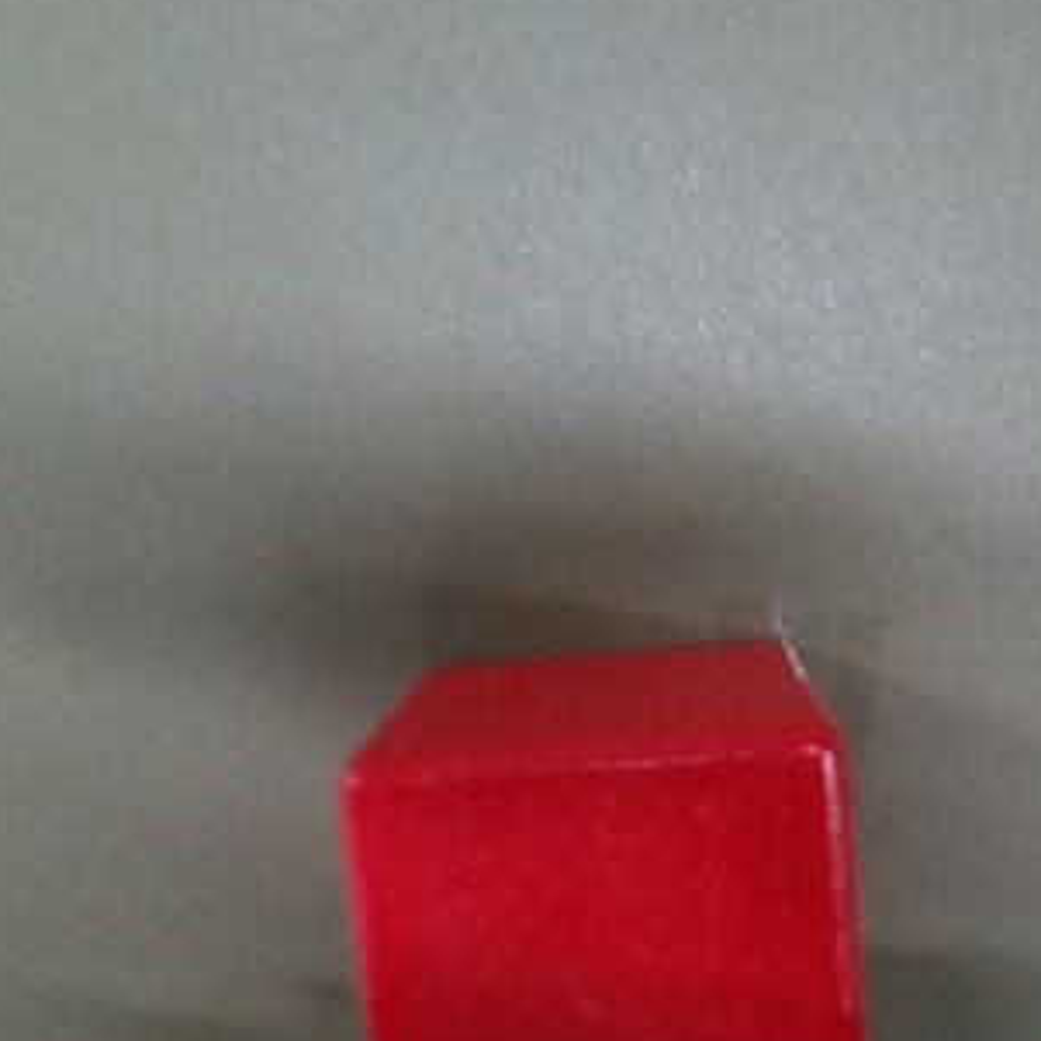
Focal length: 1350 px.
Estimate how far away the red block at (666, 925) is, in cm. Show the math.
Physical size ≈ 4.9 cm
Opposite edges: (361, 951), (850, 910)
Size in pixels = √((850 − 361)² + (951 − 910)²) = 491 px
Distance = focal length × physical size ÷ size in pixels = 1350 × 4.9 ÷ 491 = 13.5 cm
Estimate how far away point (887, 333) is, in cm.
17.3
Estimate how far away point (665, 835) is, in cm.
13.2
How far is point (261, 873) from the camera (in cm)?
18.0
